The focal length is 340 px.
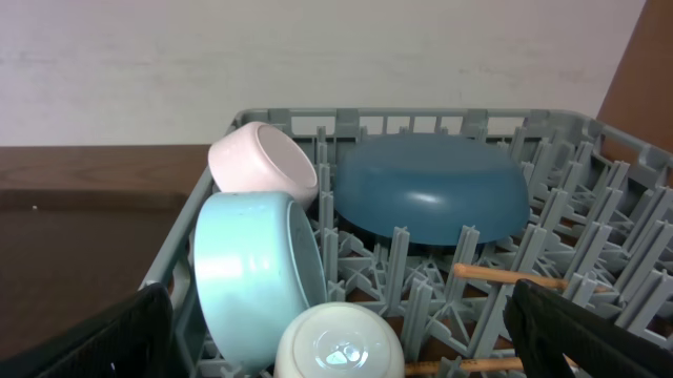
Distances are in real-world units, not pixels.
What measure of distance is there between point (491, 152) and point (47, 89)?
661 mm

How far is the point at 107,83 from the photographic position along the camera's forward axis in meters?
0.55

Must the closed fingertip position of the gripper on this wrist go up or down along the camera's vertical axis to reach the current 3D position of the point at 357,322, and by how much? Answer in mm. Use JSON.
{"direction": "down", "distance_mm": 30}

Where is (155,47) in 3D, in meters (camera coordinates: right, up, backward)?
(-0.276, 0.217, -0.525)

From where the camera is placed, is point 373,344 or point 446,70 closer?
point 373,344

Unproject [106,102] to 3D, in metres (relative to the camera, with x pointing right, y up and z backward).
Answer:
(-0.375, 0.141, -0.559)

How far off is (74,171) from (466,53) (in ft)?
2.12

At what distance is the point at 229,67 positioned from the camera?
0.55 metres

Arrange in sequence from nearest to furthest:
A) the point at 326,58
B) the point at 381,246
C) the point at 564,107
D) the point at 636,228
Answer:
the point at 381,246 < the point at 636,228 < the point at 326,58 < the point at 564,107

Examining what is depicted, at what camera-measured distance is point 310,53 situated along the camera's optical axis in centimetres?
54.9

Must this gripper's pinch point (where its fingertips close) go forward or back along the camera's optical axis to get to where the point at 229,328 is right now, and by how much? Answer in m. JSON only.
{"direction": "forward", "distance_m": 0.080}

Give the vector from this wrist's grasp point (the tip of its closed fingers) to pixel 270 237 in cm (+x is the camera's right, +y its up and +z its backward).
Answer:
(-3.5, 0.6, -9.7)

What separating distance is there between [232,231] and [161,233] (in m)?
0.24

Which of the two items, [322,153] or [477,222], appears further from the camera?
[322,153]

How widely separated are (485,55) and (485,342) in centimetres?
49.4

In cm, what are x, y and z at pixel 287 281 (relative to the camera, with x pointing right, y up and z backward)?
(-2.5, -5.1, -18.4)

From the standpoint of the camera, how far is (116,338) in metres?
0.07

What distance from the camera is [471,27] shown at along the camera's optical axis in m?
0.55

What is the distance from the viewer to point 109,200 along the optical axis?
433 millimetres

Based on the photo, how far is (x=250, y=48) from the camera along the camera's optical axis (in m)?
0.54

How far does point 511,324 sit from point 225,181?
0.26 meters

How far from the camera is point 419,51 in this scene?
0.56m

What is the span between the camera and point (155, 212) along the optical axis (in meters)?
0.42

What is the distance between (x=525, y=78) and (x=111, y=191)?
677 millimetres

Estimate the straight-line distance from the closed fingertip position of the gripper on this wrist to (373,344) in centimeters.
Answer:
7.2

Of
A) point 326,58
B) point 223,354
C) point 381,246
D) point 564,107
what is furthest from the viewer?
point 564,107
